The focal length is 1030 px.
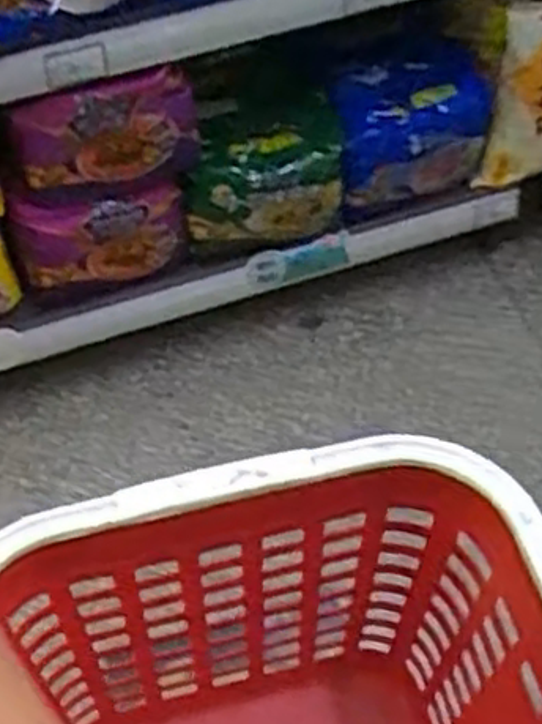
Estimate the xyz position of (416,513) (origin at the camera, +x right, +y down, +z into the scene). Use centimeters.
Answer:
(7.7, 8.1, 54.9)

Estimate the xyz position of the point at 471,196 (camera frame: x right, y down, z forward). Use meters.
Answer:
(0.263, -0.216, 1.400)

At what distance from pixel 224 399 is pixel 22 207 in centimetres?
41.2

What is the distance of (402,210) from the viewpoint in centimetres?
136.1

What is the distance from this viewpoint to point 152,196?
1205mm

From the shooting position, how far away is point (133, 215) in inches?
47.78

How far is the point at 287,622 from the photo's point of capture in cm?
61.8

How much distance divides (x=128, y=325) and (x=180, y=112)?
297mm

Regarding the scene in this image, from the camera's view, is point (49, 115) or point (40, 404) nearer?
point (49, 115)

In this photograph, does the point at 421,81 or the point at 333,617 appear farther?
the point at 421,81

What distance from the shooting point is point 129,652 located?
593 millimetres

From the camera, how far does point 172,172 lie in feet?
3.934

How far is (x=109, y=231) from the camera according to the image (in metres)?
1.215

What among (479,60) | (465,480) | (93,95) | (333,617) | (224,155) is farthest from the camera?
(479,60)

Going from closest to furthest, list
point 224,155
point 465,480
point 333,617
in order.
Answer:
1. point 465,480
2. point 333,617
3. point 224,155

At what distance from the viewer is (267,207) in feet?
4.221

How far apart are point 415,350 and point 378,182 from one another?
0.830ft

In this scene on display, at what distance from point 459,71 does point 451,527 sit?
90.0cm

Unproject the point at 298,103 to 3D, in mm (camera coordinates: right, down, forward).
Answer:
(32, -314, 1295)

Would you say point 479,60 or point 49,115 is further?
point 479,60

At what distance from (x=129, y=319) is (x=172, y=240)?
0.130m

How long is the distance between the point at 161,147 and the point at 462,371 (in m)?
0.536

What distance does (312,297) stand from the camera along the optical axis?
1429mm
